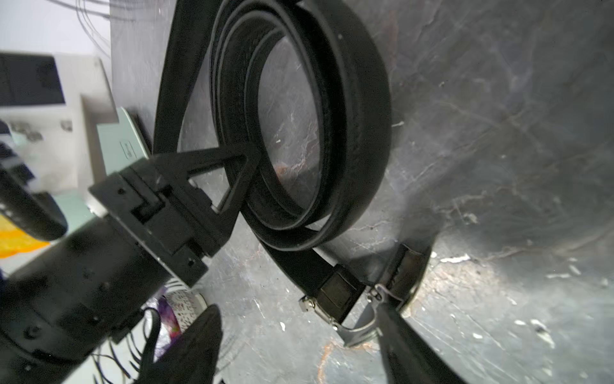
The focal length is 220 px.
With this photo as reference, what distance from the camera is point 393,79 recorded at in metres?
0.100

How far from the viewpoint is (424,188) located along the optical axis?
0.375 feet

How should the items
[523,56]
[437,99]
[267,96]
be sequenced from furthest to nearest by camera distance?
[267,96] > [437,99] > [523,56]

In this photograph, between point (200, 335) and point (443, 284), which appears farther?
point (443, 284)

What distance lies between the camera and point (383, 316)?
0.307ft

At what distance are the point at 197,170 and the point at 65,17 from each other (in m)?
0.461

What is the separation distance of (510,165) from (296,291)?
168mm

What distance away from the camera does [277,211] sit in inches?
6.25

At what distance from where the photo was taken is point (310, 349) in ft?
0.713

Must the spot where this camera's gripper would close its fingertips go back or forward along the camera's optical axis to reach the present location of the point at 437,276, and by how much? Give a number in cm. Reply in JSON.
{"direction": "forward", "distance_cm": 2.6}

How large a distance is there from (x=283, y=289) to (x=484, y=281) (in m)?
0.157

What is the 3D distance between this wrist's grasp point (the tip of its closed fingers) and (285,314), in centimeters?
14.8

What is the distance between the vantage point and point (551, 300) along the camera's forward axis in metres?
0.092

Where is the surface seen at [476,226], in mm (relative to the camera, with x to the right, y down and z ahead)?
(84, 16, 104)

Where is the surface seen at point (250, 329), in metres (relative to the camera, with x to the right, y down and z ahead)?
(-0.068, 0.172, 0.287)

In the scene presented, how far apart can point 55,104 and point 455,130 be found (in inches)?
8.74

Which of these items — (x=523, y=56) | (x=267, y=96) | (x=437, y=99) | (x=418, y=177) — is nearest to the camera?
(x=523, y=56)

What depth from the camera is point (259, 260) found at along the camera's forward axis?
22.1cm

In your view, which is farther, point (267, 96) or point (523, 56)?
point (267, 96)

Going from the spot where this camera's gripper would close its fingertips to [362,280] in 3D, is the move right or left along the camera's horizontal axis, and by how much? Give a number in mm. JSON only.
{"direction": "right", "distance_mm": 44}

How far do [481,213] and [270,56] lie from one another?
0.148 meters

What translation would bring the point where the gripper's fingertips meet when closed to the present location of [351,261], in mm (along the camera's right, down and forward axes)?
(36, -3, 60)

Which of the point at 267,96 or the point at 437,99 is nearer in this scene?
the point at 437,99

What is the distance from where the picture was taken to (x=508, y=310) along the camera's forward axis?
10.3 cm

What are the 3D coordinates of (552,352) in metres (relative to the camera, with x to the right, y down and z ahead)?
(0.113, 0.068, 0.097)

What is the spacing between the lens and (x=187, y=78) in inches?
8.37

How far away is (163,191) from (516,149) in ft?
0.558
